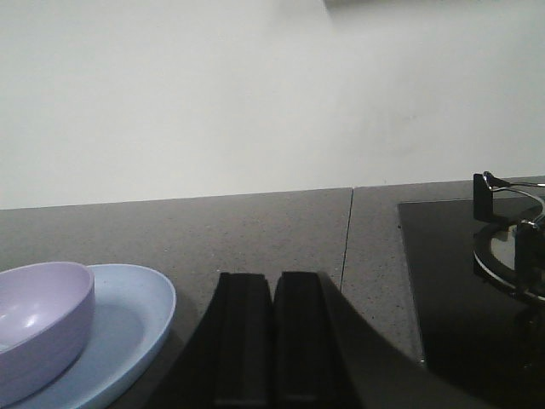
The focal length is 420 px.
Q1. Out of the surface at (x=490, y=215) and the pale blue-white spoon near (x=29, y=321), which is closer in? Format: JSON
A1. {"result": null}

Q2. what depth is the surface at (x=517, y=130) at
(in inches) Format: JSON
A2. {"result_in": 23.4}

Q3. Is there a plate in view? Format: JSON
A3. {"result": true}

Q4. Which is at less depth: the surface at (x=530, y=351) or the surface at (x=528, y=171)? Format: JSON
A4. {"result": "surface at (x=530, y=351)"}

